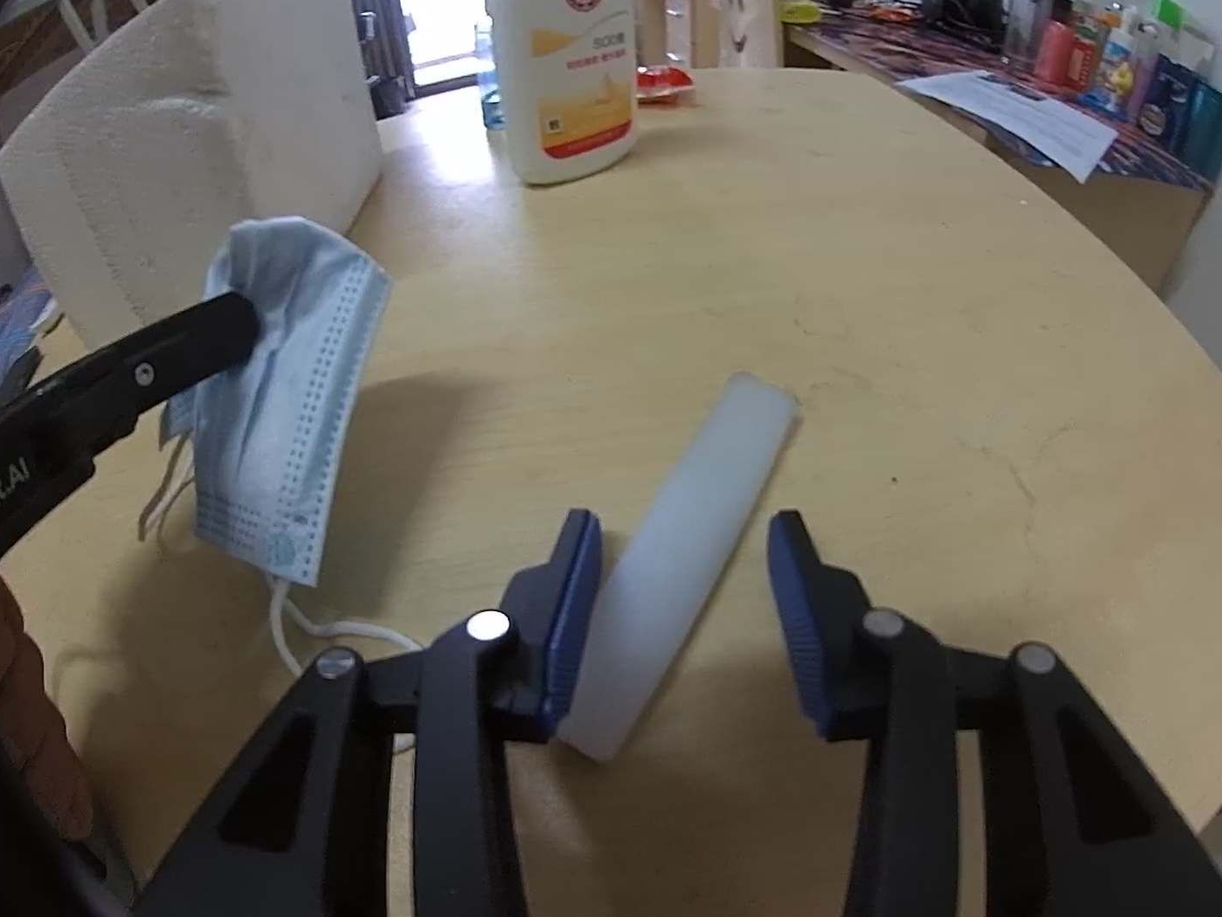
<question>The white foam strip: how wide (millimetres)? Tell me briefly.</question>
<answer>I'd estimate 23mm.</answer>
